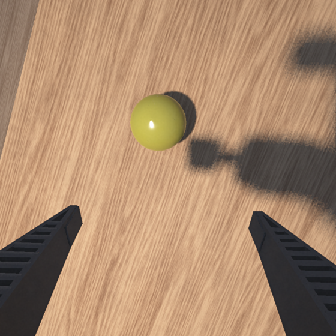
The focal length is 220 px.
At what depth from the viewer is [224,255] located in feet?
0.970

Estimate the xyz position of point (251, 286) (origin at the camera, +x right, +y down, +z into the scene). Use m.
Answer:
(0.109, 0.156, 0.292)

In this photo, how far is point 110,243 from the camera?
326 millimetres

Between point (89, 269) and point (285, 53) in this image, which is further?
point (89, 269)

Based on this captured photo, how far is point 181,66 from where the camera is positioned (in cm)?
28.9

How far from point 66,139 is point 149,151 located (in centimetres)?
12.8

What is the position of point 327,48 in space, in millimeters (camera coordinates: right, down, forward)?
(185, -139, 256)

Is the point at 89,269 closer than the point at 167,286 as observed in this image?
No

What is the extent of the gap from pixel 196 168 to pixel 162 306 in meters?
0.203

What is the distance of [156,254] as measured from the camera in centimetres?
31.4

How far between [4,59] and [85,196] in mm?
1424

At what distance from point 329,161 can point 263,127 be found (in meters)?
0.085

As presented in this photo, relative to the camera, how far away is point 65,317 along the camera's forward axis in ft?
1.149

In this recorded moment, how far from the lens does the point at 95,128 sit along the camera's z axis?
12.54 inches

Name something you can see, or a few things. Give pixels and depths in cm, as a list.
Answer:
- ball [158,122]: 23.4 cm

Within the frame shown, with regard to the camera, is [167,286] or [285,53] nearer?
[285,53]

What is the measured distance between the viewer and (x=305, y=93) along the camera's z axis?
0.264 meters

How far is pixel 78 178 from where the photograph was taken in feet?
1.080
